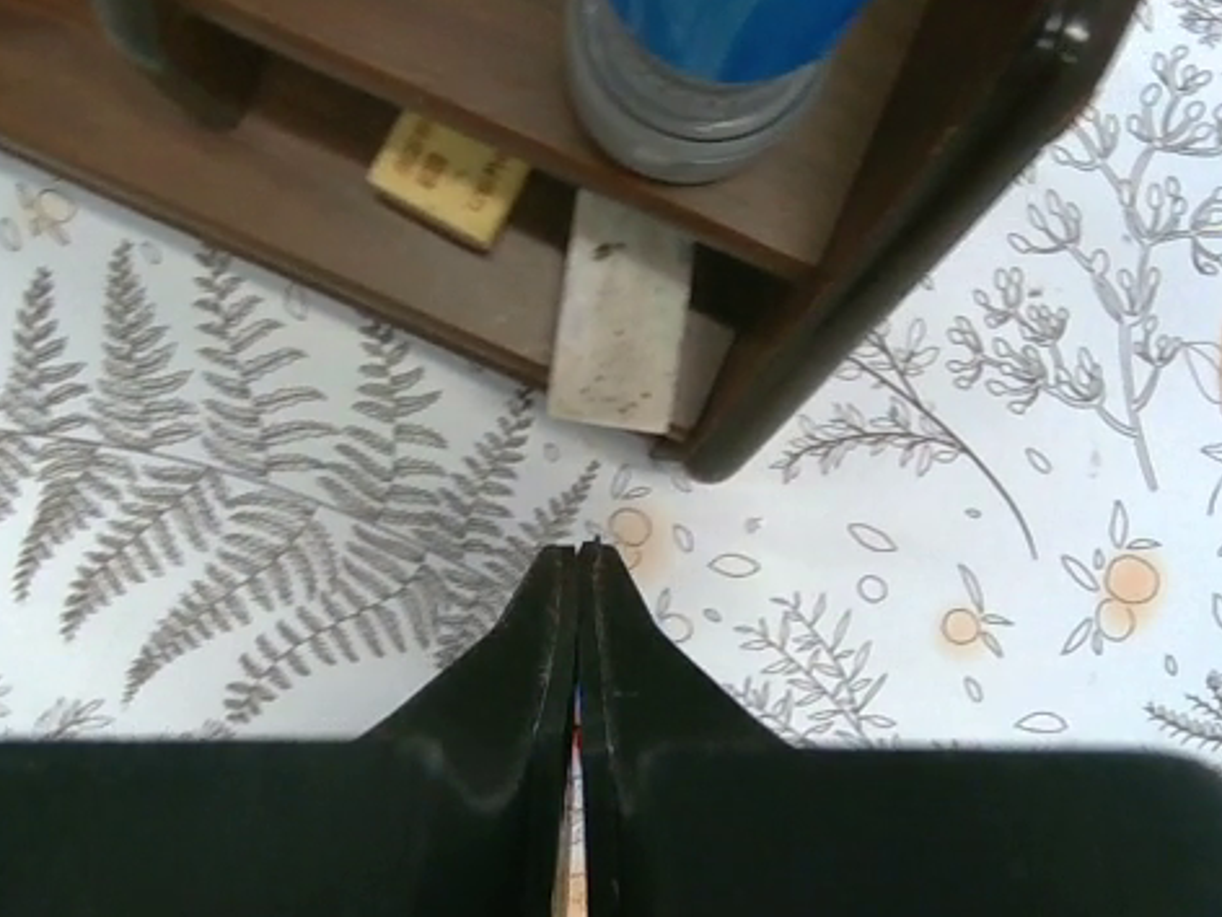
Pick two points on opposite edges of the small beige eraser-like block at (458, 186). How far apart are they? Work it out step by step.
Real size ≈ 2.2 cm
Opposite edges: (381, 150), (508, 209)
Size in pixels = √((508 - 381)² + (209 - 150)²) = 140 px
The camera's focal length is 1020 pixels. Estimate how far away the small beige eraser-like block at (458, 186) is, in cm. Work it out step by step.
Depth = focal length · real size / size in pixels = 1020 · 2.2 / 140 = 16.0 cm
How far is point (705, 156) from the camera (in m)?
0.123
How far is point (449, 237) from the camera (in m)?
0.175
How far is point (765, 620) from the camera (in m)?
0.225
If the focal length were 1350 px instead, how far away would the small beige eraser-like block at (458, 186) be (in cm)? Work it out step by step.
Depth = focal length · real size / size in pixels = 1350 · 2.2 / 140 = 21.2 cm
